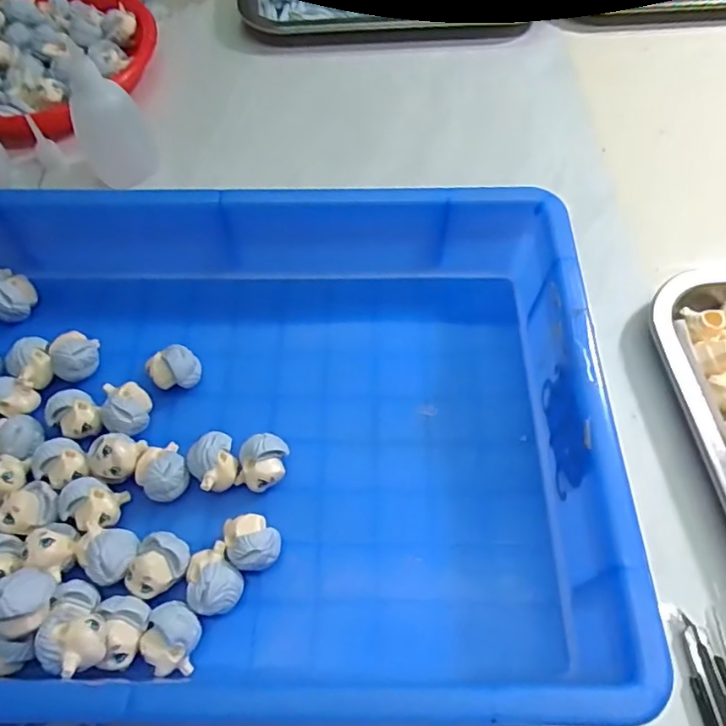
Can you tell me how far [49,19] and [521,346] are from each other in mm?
448

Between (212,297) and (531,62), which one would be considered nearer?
(212,297)

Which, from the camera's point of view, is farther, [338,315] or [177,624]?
[338,315]

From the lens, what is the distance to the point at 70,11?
466 mm

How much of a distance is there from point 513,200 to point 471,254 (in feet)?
0.145

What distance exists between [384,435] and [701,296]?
8.22 inches

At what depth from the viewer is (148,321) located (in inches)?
13.40

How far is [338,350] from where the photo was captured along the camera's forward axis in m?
0.330

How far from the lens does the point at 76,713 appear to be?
0.634 ft

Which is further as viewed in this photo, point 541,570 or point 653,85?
point 653,85

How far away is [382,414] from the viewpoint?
1.008 feet

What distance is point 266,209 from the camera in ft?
1.024

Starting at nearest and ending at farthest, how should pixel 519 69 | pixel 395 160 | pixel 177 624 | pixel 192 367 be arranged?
pixel 177 624, pixel 192 367, pixel 395 160, pixel 519 69

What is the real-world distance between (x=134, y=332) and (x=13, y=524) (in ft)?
0.408

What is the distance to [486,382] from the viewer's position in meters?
0.316

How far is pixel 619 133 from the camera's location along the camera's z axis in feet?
1.375

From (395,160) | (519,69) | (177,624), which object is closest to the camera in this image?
(177,624)

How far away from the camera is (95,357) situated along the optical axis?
31.2cm

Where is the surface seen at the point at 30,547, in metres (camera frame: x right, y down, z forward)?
(-0.146, 0.081, 0.248)

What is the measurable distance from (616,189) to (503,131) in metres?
0.097

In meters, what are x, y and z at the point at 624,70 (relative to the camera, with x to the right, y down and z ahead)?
(0.208, -0.233, 0.450)

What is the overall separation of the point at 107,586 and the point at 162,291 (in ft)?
0.569

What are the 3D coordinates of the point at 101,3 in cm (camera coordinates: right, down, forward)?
(-21.7, -29.8, 46.7)
